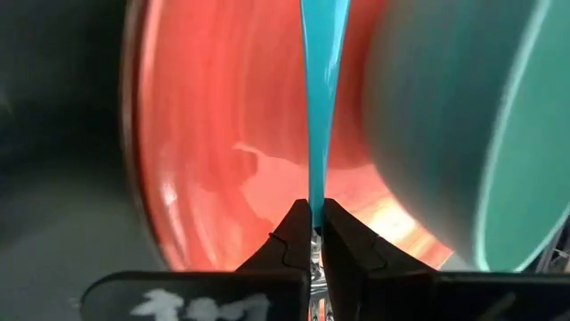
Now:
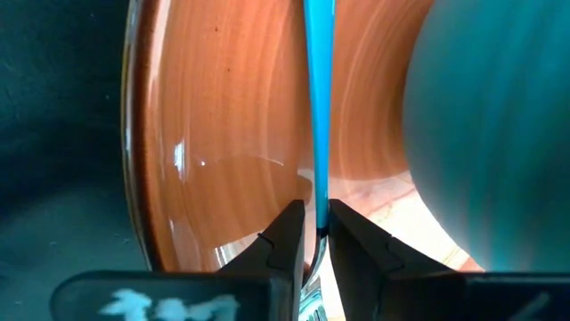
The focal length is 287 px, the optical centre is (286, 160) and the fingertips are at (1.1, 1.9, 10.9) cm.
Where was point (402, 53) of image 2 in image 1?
[357, 50]
